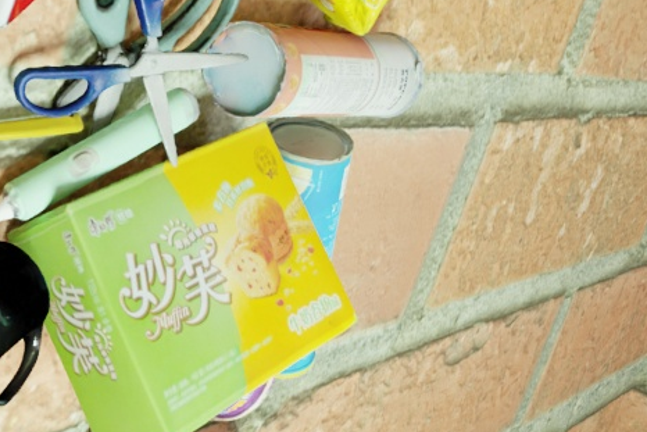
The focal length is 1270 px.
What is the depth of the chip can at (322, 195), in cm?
103.7
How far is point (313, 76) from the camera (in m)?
0.93
